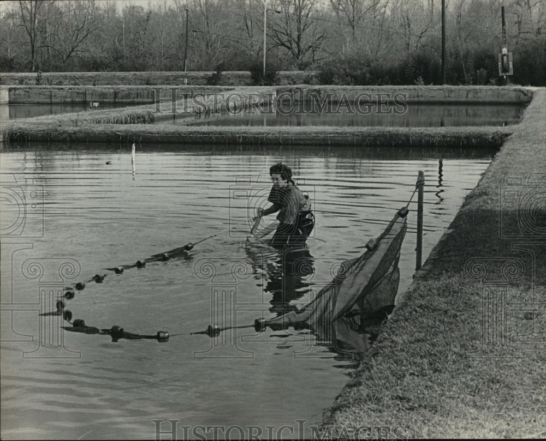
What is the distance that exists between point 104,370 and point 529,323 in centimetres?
368

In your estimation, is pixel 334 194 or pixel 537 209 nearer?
pixel 537 209

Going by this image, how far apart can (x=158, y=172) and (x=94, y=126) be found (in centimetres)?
925

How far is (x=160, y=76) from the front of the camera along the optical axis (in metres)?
60.0

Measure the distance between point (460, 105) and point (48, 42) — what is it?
29.1 metres

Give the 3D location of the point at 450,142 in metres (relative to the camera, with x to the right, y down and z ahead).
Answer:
(5.28, -2.32, 24.31)

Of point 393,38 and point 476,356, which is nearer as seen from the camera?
point 476,356

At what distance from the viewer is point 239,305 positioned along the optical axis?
9.13 m

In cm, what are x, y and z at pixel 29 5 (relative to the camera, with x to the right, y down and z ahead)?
(-208, -184, 697)

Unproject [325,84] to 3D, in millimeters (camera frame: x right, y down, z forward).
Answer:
(3620, -9342, 56219)

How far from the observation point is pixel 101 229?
12695 millimetres

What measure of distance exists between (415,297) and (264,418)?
2496 millimetres

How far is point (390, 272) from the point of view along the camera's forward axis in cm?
893

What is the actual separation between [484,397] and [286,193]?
6.05 metres

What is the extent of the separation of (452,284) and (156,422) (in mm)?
3652

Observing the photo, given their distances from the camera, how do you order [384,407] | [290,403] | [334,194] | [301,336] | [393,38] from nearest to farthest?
[384,407]
[290,403]
[301,336]
[334,194]
[393,38]

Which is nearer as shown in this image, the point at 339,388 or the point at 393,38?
the point at 339,388

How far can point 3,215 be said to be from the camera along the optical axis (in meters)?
13.6

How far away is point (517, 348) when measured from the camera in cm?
641

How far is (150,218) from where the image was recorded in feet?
44.5

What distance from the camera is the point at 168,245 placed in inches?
465

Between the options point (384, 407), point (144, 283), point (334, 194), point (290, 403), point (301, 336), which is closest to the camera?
point (384, 407)

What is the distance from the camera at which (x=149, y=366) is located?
284 inches
